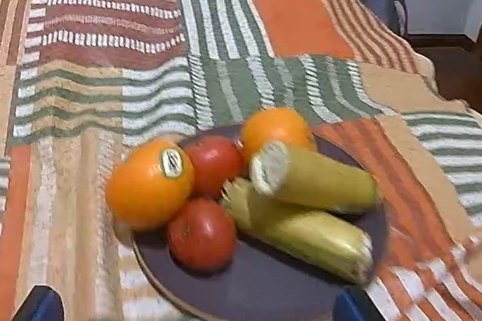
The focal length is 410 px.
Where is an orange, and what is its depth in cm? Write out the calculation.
Position in the image: (149, 184)
Edge pixels: (117, 217), (183, 152)
Apparent size = sqrt((183 - 117)^2 + (217 - 152)^2) = 93 px
Actual size ≈ 6.0 cm
Distance from the camera = focal length * actual size / apparent size = 410 * 6.0 / 93 = 26.5 cm
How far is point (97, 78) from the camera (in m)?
0.419
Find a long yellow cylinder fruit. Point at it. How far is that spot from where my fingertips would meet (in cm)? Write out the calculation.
Where the fingertips would meet: pixel (199, 289), depth ≈ 13.1 cm
Long yellow cylinder fruit: pixel (317, 238), depth ≈ 25.7 cm
Ahead = object depth - fingertip depth = 25.7 - 13.1 = 12.6 cm
Right of the fingertips ≈ 7.7 cm
Down from the fingertips ≈ 0.1 cm
Straight-line distance = sqrt(ahead^2 + right^2 + down^2) = sqrt(12.6^2 + 7.7^2 + 0.1^2) = 14.8 cm
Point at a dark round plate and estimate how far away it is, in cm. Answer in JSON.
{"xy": [266, 292], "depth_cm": 26.4}
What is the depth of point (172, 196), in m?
0.256
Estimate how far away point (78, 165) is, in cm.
34.2
